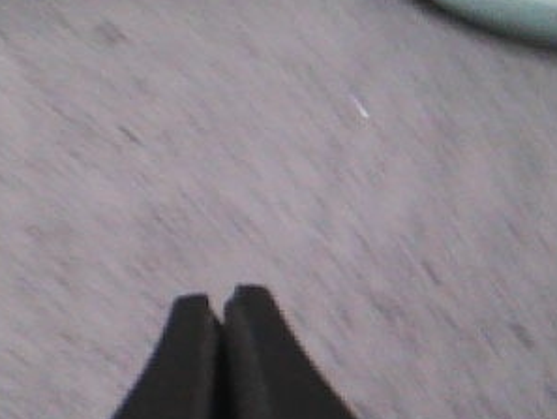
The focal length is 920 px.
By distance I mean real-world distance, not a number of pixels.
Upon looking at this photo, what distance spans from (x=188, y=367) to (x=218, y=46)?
0.250 m

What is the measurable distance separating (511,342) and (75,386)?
3.86 inches

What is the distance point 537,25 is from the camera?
1.058ft

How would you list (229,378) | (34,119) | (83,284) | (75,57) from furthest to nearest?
(75,57) → (34,119) → (83,284) → (229,378)

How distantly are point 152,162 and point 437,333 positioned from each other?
9.8 centimetres

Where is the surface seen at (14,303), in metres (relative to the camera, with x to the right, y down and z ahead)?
(-0.063, 0.022, 0.219)

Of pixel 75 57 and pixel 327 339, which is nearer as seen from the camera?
pixel 327 339

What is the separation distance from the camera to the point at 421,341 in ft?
0.710

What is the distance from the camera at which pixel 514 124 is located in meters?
0.296

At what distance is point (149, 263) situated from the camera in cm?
23.3

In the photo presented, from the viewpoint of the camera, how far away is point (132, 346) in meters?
0.210

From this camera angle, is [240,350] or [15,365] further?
[15,365]

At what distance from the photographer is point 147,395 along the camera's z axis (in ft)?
0.292

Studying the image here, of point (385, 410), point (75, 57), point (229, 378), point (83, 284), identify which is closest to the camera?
point (229, 378)

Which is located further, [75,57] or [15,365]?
[75,57]

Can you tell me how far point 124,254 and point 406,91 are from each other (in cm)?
12.3

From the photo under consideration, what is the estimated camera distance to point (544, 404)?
204mm

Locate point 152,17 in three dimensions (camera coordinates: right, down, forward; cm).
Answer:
(-4.9, -7.4, 35.0)

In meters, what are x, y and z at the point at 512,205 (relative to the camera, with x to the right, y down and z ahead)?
(0.065, -0.001, 0.260)

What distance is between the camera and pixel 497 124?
11.64 inches

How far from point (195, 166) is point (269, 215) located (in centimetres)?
3.1

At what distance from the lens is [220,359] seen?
0.096 metres

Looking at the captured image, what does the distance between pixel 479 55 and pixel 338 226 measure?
120 mm
